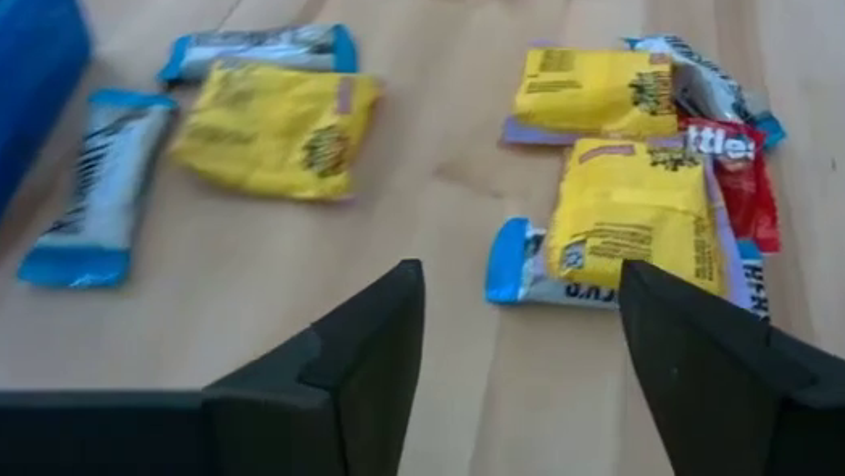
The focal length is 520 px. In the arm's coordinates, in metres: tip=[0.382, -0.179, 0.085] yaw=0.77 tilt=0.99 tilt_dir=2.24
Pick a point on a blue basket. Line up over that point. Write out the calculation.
Blue basket: pixel (23, 58)
Spot straight below the gripper: (473, 395)
Gap right in the image ~ -0.179 m
Gap up in the image ~ 0.111 m
Image right, in the arm's axes = (cos(yaw), sin(yaw)) = (cos(0.77), sin(0.77)) = (0.718, 0.696)
Image up, in the arm's axes = (-sin(yaw), cos(yaw)) = (-0.696, 0.718)
Move = gap right * image right + gap up * image up = -0.179 * (0.718, 0.696) + 0.111 * (-0.696, 0.718) = (-0.206, -0.045) m
New position = tip + move = (0.382, -0.179) + (-0.206, -0.045) = (0.176, -0.224) m
Distance to move = sqrt((-0.206)**2 + (-0.045)**2) = 0.211 m
Lined up before moving (within 0.02 m)? 0.211 >= 0.02, so no
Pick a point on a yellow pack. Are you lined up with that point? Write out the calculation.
Yellow pack: pixel (270, 139)
Spot straight below the gripper: (473, 395)
Gap right in the image ~ -0.086 m
Gap up in the image ~ 0.096 m
Image right, in the arm's axes = (cos(yaw), sin(yaw)) = (cos(0.77), sin(0.77)) = (0.718, 0.696)
Image up, in the arm's axes = (-sin(yaw), cos(yaw)) = (-0.696, 0.718)
Move = gap right * image right + gap up * image up = -0.086 * (0.718, 0.696) + 0.096 * (-0.696, 0.718) = (-0.129, 0.009) m
New position = tip + move = (0.382, -0.179) + (-0.129, 0.009) = (0.253, -0.170) m
Distance to move = sqrt((-0.129)**2 + 0.009**2) = 0.129 m
Lined up (within 0.02 m)? 0.129 >= 0.02, so no
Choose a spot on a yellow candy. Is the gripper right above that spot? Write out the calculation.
Yellow candy: pixel (636, 210)
Spot straight below the gripper: (473, 395)
Gap right in the image ~ 0.056 m
Gap up in the image ~ 0.060 m
Image right, in the arm's axes = (cos(yaw), sin(yaw)) = (cos(0.77), sin(0.77)) = (0.718, 0.696)
Image up, in the arm's axes = (-sin(yaw), cos(yaw)) = (-0.696, 0.718)
Move = gap right * image right + gap up * image up = 0.056 * (0.718, 0.696) + 0.060 * (-0.696, 0.718) = (-0.002, 0.082) m
New position = tip + move = (0.382, -0.179) + (-0.002, 0.082) = (0.380, -0.097) m
Distance to move = sqrt((-0.002)**2 + 0.082**2) = 0.082 m
Lined up (within 0.02 m)? 0.082 >= 0.02, so no
